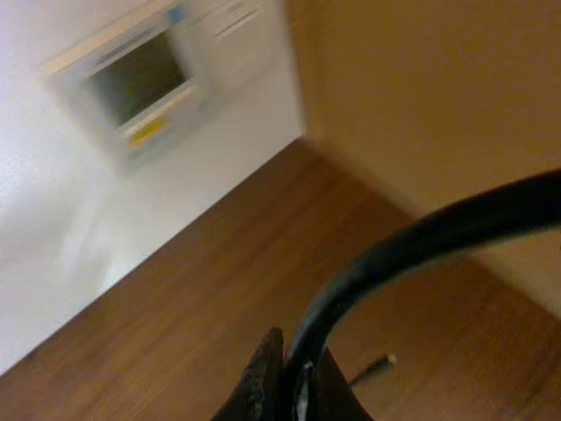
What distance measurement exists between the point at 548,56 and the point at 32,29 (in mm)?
350

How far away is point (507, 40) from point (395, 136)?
164 millimetres

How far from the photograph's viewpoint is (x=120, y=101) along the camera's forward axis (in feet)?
1.136

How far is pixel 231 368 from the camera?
0.404 metres

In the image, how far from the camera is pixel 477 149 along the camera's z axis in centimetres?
32.7

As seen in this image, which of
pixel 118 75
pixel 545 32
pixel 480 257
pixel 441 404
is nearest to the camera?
pixel 545 32

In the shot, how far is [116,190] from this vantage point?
0.404 meters

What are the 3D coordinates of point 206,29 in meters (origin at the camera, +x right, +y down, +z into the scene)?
(-0.070, -0.171, 0.361)

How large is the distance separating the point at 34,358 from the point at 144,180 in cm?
24.1

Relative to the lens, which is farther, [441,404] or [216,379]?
[216,379]

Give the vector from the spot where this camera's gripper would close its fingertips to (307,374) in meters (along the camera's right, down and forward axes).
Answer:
(0.001, -0.005, -0.026)

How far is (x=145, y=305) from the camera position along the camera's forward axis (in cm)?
45.7

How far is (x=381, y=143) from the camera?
1.414 ft

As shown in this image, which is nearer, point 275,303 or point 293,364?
point 293,364

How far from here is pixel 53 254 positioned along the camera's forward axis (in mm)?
399

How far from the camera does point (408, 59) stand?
324mm

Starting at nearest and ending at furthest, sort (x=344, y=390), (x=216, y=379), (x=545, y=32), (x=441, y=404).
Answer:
(x=344, y=390) < (x=545, y=32) < (x=441, y=404) < (x=216, y=379)

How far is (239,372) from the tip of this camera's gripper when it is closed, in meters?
0.338

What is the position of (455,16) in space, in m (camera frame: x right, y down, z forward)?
(0.126, -0.139, 0.266)

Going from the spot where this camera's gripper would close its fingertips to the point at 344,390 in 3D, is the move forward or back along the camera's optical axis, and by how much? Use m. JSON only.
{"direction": "back", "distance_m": 0.031}

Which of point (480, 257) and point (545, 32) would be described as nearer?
point (545, 32)

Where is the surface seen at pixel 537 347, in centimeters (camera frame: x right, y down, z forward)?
(26.0, 13.9, 37.0)

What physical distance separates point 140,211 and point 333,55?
0.276 meters

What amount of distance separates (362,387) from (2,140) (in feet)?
1.265

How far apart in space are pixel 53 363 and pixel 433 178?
1.533 feet

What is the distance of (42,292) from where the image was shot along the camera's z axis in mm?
419

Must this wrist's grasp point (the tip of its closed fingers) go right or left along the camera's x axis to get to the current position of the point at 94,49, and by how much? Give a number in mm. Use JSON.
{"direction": "left", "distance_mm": 152}
